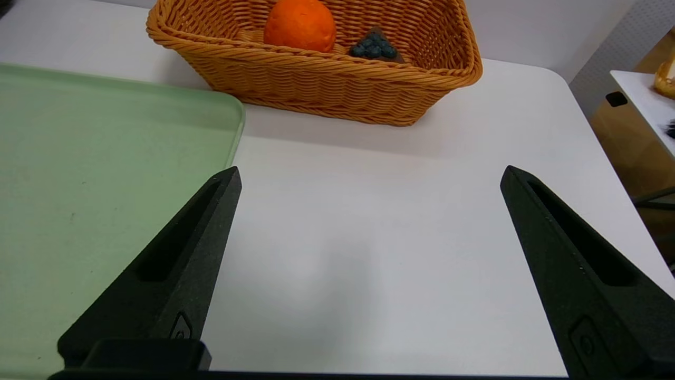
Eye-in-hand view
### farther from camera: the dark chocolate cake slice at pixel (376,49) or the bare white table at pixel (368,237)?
The dark chocolate cake slice.

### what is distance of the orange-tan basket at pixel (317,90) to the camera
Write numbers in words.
Thirty-three centimetres.

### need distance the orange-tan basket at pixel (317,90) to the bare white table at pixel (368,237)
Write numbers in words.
Fifteen centimetres.

